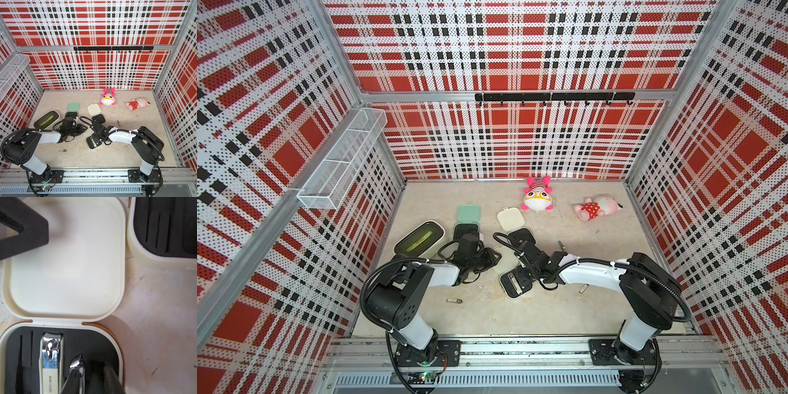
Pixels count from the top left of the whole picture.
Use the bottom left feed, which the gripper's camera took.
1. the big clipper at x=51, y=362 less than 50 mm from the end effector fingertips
Yes.
